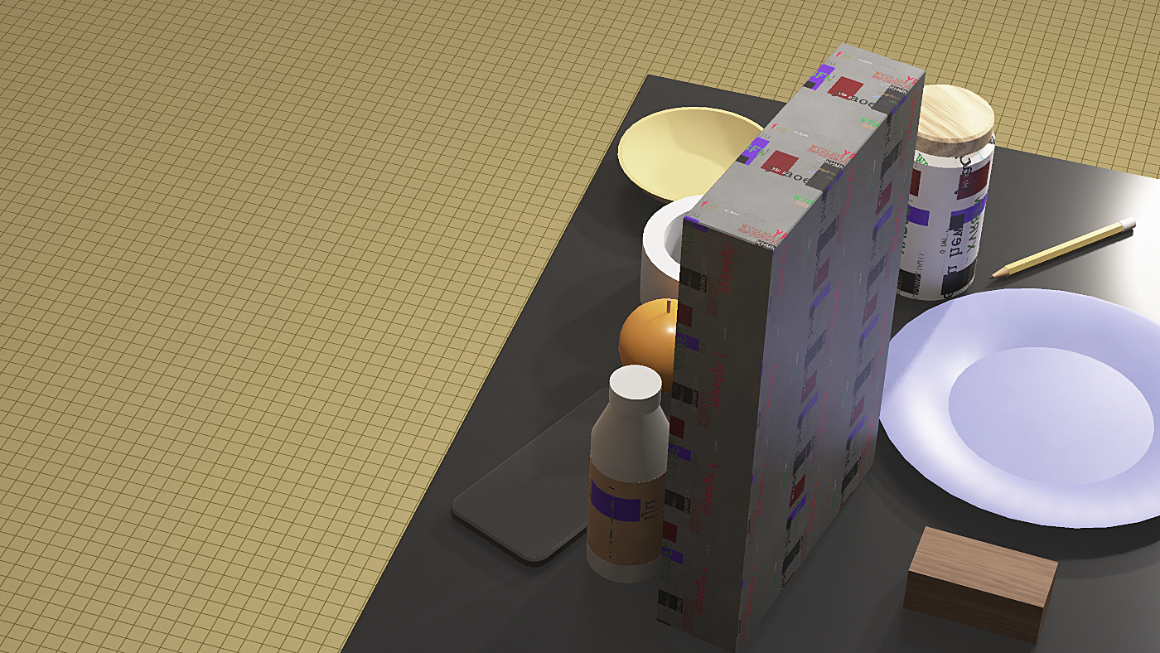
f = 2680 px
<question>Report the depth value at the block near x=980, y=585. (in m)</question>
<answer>1.57 m.</answer>
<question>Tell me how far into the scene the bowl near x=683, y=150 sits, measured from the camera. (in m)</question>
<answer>1.94 m.</answer>
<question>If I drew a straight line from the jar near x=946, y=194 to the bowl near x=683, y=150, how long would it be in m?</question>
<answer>0.25 m.</answer>
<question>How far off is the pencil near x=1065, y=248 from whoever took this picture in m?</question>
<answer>1.86 m.</answer>
